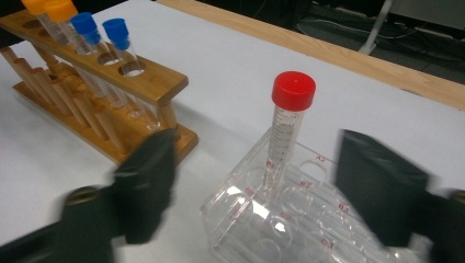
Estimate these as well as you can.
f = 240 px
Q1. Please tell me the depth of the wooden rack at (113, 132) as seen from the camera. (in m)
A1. About 0.203 m from the camera.

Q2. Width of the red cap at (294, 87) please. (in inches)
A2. About 0.8 in across.

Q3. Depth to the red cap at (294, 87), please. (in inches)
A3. I'd say 4.6 in.

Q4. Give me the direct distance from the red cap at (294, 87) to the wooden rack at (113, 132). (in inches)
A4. About 6.3 in apart.

